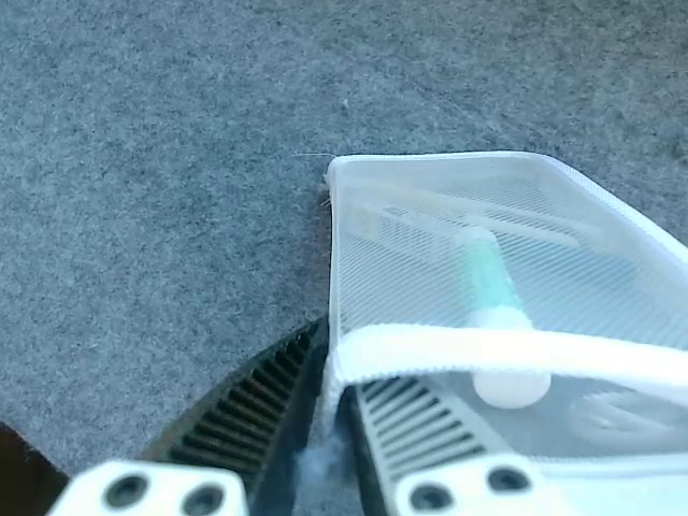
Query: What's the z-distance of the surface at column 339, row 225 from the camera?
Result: 26.1 cm
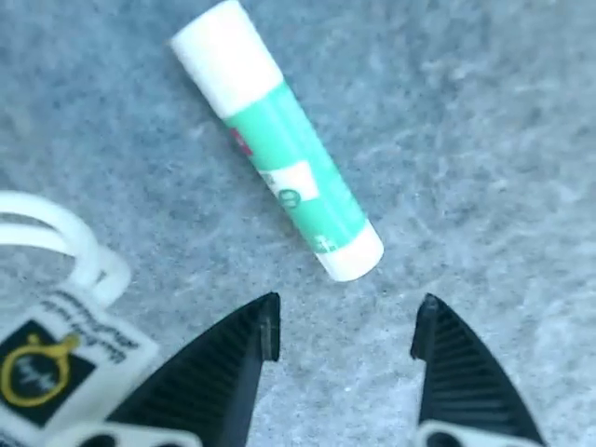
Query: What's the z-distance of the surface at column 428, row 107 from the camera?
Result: 12.0 cm
